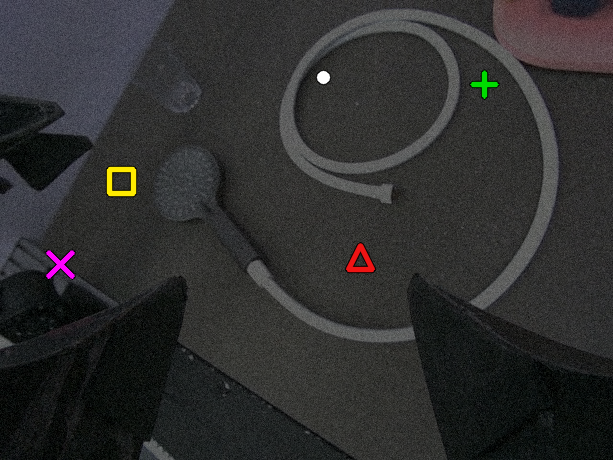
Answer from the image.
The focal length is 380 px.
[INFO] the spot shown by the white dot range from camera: 559 millimeters
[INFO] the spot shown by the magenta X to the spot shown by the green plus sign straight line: 735 millimeters
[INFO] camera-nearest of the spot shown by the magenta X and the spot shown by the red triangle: The spot shown by the red triangle
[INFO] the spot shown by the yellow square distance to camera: 674 millimeters
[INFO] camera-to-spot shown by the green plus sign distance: 452 millimeters
